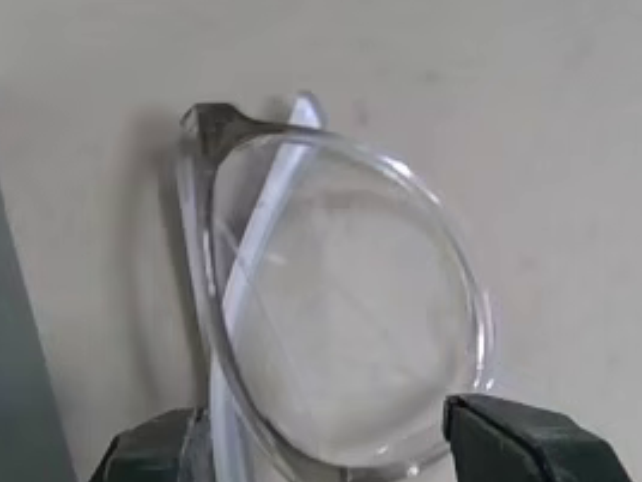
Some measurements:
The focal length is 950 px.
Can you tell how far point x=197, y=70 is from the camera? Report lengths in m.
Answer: 0.149 m
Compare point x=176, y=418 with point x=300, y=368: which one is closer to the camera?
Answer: point x=176, y=418
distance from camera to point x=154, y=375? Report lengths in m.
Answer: 0.135 m
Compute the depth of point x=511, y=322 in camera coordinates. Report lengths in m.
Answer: 0.143 m
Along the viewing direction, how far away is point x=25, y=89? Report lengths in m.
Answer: 0.144 m
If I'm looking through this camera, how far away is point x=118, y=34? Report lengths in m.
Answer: 0.149 m
